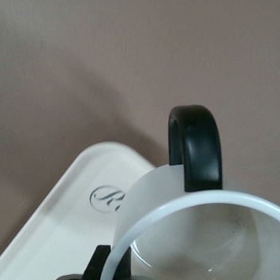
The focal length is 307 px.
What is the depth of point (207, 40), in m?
0.251
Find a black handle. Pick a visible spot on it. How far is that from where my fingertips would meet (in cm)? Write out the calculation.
Where the fingertips would meet: pixel (111, 274), depth ≈ 16.4 cm
Black handle: pixel (195, 146), depth ≈ 12.7 cm
Forward = object depth - fingertip depth = 12.7 - 16.4 = -3.7 cm
Right of the fingertips ≈ 3.7 cm
Down from the fingertips ≈ -6.7 cm
Distance = √(forward² + right² + down²) = √((-3.7)² + 3.7² + (-6.7)²) = 8.5 cm
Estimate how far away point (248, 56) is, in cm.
25.5
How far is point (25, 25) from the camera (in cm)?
23.9
